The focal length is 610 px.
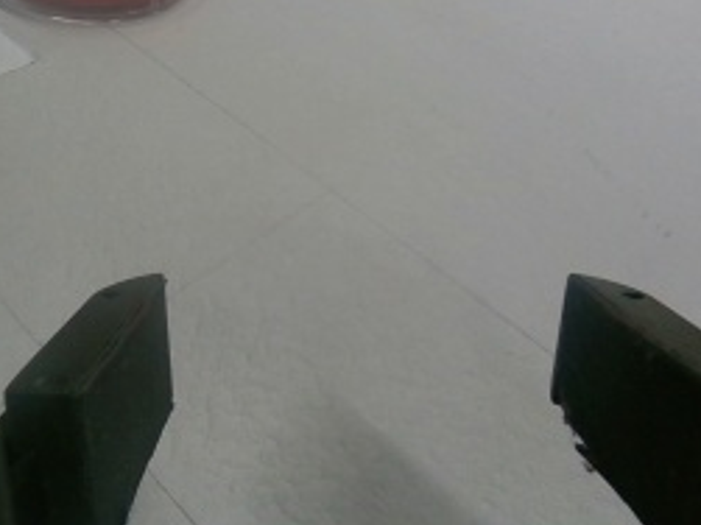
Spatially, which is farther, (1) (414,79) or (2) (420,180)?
(1) (414,79)

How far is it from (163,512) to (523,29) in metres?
0.241

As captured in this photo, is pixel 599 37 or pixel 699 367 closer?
pixel 699 367

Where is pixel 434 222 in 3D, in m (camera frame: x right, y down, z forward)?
(0.024, -0.012, 0.183)

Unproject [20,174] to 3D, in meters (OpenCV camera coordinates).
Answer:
(-0.094, -0.025, 0.166)

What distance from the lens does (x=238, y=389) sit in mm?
137

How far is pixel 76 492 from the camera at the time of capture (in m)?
0.063

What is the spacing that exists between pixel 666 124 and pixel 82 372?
238mm

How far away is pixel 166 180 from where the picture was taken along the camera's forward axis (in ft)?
0.574

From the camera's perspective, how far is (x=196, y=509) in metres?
0.118

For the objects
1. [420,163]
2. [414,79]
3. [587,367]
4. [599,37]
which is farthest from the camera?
[599,37]

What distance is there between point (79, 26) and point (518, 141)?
0.533ft

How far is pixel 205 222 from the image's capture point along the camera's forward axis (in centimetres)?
16.7

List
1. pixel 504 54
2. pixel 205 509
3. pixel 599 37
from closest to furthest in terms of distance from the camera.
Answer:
pixel 205 509 < pixel 504 54 < pixel 599 37

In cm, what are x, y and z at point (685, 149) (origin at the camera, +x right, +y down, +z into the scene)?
(12.2, -4.1, 23.1)

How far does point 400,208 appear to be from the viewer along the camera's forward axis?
18.4 cm

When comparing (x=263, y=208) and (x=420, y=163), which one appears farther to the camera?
(x=420, y=163)

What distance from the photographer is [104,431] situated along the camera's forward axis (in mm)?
67

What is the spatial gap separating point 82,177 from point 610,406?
14.7cm

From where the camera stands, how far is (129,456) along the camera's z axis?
75 mm

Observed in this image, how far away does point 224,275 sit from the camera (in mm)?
157

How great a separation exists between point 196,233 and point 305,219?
3.1cm

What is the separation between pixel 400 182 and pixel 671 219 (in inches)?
3.53
